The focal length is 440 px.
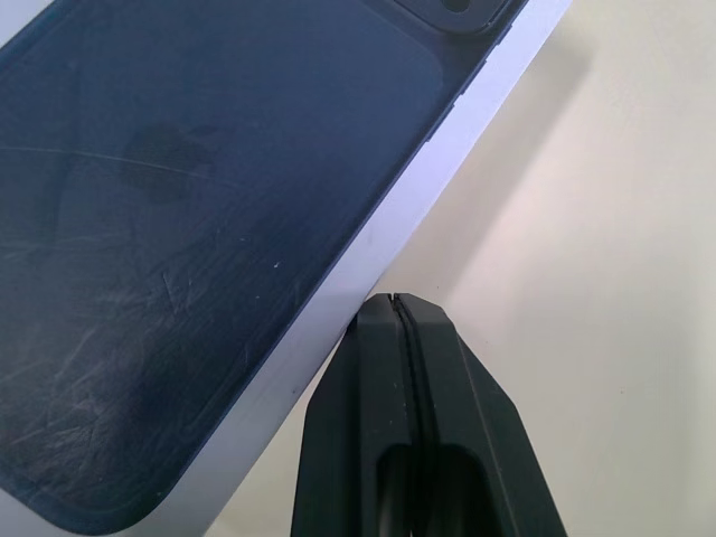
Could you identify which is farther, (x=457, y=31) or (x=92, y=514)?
(x=457, y=31)

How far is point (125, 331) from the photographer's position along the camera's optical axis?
0.09 metres

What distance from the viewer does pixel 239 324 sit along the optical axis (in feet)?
0.29

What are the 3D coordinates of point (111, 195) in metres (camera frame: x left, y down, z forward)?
(0.051, -0.016, 0.093)

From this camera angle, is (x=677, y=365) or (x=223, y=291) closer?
(x=223, y=291)

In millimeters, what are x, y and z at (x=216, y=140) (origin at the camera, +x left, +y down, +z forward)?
(31, -29, 99)

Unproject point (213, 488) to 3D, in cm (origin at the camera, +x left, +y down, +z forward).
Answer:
(2.5, 4.0, 7.9)

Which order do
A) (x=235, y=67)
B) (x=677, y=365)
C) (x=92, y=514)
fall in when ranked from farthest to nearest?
(x=677, y=365), (x=235, y=67), (x=92, y=514)

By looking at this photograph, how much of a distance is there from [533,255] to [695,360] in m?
0.06

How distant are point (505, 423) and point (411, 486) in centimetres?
1.6

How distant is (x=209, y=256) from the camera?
9.3 cm

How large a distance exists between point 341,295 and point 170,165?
0.05m

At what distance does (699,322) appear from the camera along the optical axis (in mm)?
138

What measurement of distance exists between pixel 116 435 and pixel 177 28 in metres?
0.09

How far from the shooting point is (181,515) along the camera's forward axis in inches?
3.00

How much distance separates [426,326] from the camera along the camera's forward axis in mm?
76

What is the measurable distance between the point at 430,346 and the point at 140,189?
0.227 feet

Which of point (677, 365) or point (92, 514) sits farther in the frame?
point (677, 365)

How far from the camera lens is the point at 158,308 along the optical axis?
88 mm

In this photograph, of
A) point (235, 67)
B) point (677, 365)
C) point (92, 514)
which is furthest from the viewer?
point (677, 365)

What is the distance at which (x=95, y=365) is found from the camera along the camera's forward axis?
8.4 cm

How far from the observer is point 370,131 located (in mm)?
101

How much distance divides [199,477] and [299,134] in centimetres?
7.3
